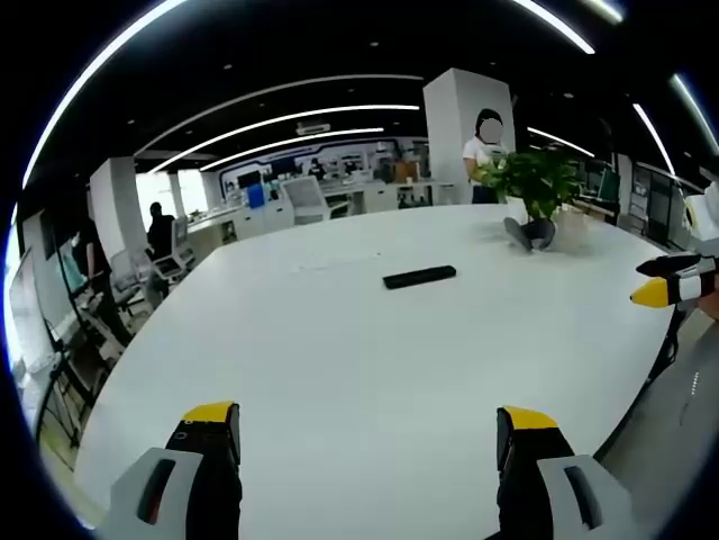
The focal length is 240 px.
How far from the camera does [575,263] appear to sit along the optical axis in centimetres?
45.2

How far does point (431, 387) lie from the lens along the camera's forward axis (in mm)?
243

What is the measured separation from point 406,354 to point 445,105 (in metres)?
3.466

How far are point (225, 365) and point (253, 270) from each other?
39.1 cm

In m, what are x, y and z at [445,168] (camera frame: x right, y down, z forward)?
(1.033, -1.702, 2.925)

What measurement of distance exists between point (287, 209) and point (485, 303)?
8.072ft

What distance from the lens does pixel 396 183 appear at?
2611 mm

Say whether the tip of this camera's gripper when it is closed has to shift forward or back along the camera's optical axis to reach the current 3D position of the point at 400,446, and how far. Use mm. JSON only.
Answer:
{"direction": "forward", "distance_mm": 61}

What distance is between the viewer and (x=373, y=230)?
82.6cm

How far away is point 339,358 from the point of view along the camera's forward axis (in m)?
0.301

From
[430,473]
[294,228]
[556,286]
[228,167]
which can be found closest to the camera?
[430,473]

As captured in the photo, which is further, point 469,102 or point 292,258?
point 469,102

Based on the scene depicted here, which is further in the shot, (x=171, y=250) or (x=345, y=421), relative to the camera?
(x=171, y=250)

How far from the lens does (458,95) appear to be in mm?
2097

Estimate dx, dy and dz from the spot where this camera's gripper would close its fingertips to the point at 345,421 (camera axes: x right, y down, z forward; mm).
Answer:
(-25, 85, 91)

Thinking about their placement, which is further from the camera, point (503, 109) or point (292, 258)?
point (503, 109)

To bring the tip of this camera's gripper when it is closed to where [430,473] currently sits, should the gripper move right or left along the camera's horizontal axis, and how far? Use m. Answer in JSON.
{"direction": "right", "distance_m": 0.053}

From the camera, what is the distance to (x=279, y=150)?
4739 millimetres

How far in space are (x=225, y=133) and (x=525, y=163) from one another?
5077 millimetres

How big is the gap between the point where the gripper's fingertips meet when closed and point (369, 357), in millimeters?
176

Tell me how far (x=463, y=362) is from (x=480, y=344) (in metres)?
0.042

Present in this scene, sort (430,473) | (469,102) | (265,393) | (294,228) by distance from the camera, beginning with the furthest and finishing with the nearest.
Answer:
(469,102) → (294,228) → (265,393) → (430,473)

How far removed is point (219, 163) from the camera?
4451 millimetres

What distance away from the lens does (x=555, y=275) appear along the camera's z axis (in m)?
0.416

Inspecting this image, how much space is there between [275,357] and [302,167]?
5495 millimetres

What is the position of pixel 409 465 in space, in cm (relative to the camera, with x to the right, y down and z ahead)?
(3.3, 15.5, 16.6)

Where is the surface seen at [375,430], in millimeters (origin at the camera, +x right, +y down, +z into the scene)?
(4, 138, 203)
